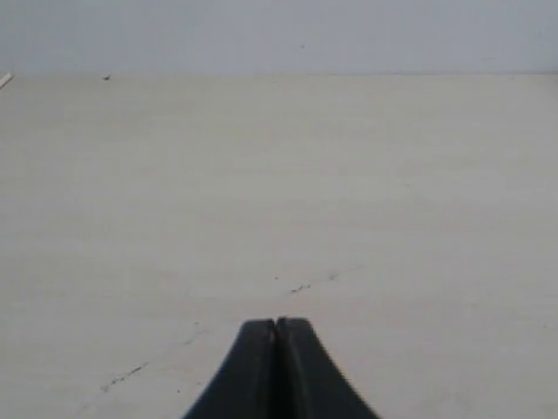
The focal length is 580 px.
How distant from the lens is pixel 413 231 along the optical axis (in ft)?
1.410

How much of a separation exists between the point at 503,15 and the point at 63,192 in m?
0.463

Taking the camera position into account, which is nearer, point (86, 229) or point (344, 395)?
point (344, 395)

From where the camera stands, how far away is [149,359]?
0.339 metres

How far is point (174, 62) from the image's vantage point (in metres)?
0.668

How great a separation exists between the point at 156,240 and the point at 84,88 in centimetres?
31.3

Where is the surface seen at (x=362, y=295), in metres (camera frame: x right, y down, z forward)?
(0.054, 0.055, 0.378)

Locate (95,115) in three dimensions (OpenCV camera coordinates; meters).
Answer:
(-0.192, -0.098, 0.605)

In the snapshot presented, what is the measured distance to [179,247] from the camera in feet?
1.386

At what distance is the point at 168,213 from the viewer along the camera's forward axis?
0.457 m

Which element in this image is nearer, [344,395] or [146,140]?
[344,395]

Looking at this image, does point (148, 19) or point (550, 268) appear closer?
point (550, 268)

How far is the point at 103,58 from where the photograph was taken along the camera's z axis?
0.673m

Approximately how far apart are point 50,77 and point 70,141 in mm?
175

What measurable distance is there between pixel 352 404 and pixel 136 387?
0.265m

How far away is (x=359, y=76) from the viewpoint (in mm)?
664

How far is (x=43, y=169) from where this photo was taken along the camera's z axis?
0.519 meters

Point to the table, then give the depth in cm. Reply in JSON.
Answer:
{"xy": [250, 186], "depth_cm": 48.7}
